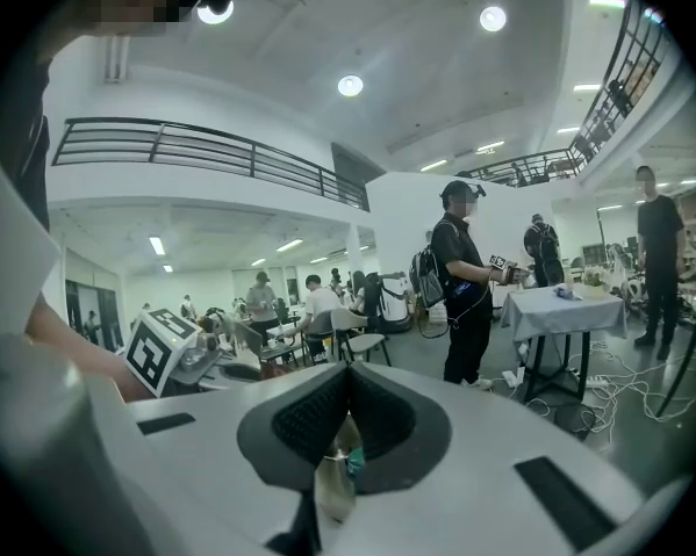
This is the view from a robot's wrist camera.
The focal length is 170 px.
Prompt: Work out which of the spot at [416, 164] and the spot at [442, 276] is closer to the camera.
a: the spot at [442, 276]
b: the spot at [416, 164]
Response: a

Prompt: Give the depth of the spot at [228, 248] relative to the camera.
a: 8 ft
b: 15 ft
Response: b

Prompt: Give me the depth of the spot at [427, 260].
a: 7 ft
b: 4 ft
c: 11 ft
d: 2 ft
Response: b

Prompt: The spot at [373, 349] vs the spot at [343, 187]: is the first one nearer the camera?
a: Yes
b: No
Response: a

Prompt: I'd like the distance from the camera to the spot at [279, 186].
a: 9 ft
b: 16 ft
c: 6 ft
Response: a

